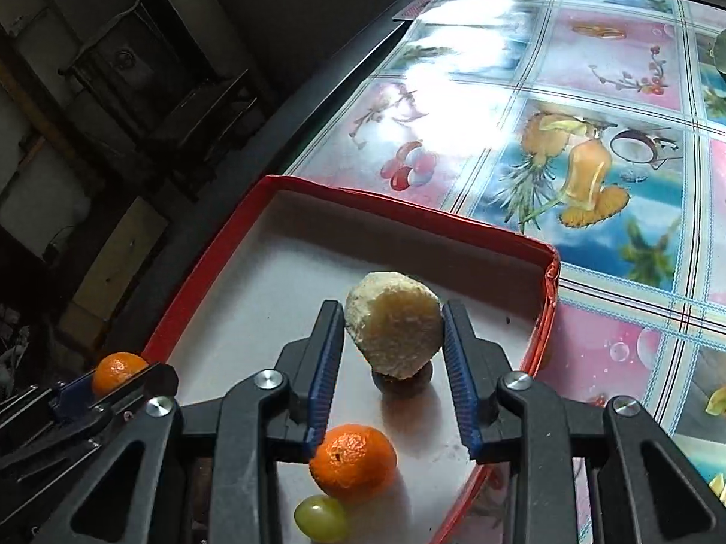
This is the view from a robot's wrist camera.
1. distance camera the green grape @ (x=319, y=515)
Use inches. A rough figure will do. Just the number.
4
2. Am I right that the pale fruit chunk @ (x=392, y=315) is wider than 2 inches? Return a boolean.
false
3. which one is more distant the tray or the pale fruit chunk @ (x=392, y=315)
tray
